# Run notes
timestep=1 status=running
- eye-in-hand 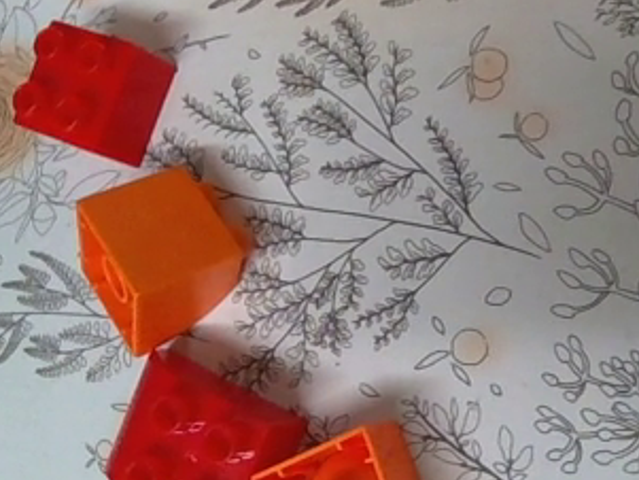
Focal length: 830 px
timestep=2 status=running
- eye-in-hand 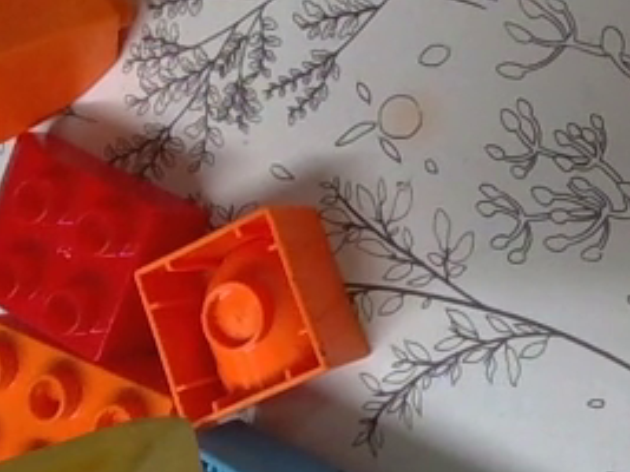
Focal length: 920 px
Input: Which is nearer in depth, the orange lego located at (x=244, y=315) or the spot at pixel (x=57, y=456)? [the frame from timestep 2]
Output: the spot at pixel (x=57, y=456)
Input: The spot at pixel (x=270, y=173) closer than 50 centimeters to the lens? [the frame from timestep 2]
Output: yep
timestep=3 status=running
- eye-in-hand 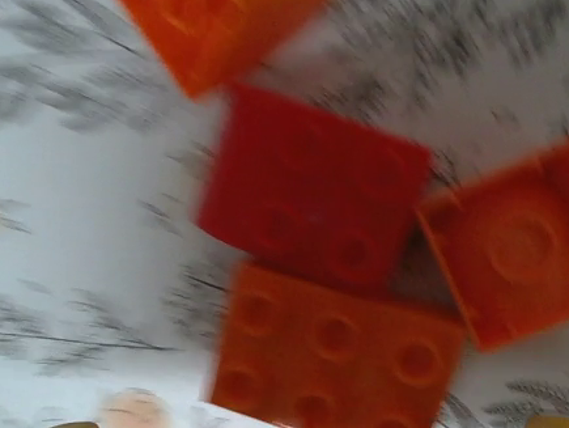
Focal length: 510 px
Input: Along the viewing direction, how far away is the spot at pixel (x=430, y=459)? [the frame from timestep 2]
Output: around 17.8 centimeters
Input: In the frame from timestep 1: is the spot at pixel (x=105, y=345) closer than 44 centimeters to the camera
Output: yep
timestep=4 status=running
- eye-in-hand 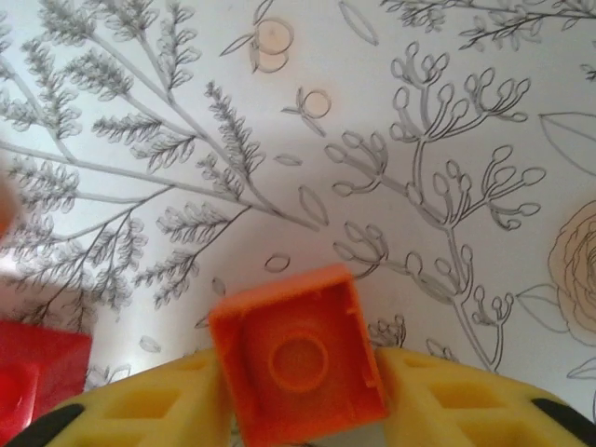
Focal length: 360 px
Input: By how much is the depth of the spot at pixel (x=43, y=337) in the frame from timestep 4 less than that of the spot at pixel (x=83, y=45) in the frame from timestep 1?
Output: 14.5 centimeters
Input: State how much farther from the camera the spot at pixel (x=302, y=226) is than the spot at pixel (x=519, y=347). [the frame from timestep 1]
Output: around 3.2 centimeters
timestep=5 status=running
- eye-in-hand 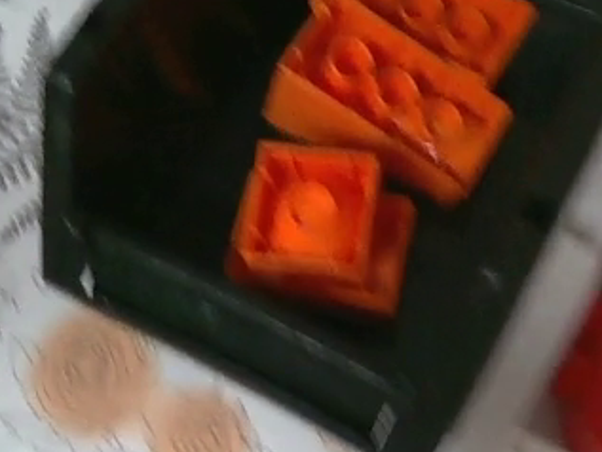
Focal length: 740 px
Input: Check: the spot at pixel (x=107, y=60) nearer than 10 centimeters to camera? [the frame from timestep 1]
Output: nope
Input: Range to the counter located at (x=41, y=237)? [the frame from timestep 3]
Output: around 13.6 centimeters
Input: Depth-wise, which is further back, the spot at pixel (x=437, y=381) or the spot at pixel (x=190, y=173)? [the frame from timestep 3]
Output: the spot at pixel (x=190, y=173)
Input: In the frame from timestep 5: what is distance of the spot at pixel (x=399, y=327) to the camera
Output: around 21.9 centimeters
